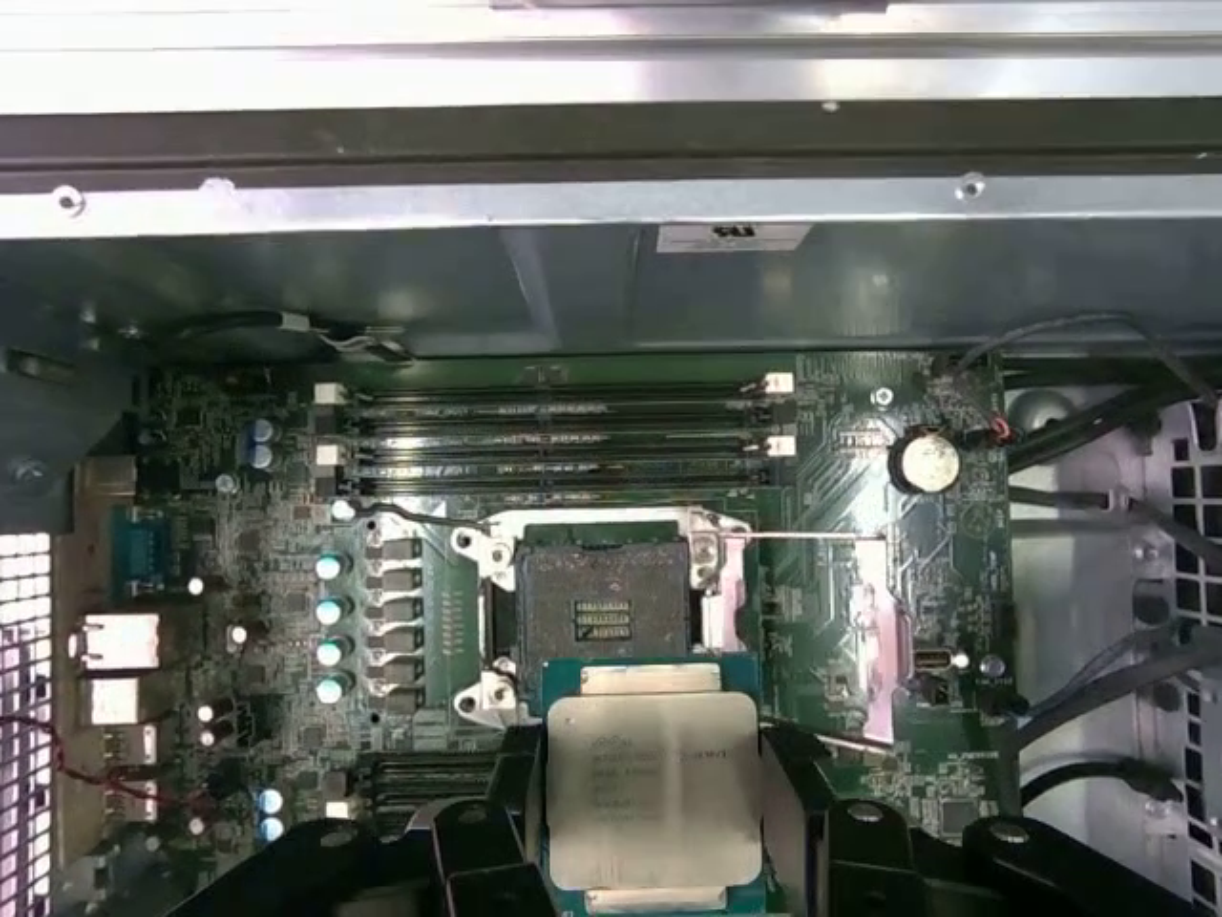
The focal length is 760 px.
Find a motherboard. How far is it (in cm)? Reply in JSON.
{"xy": [363, 553], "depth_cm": 26.0}
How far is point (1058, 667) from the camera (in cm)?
27.5
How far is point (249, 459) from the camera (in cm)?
26.0
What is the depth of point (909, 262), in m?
0.168
